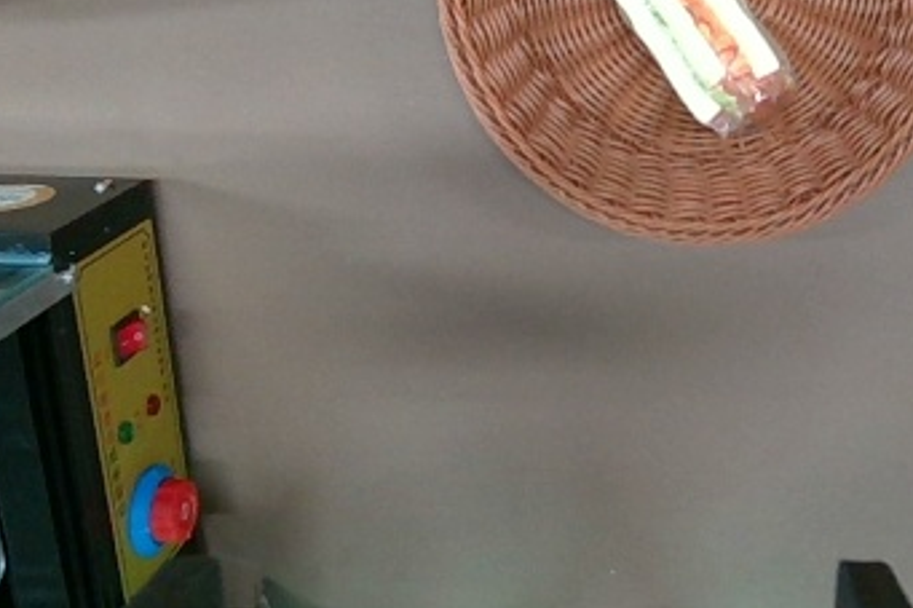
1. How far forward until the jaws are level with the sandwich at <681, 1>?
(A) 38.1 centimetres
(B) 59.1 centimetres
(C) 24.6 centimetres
(A) 38.1 centimetres
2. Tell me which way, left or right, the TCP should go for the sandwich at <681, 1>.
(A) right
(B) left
(A) right
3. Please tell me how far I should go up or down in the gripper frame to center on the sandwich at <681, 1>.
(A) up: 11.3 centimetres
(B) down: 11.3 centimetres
(A) up: 11.3 centimetres
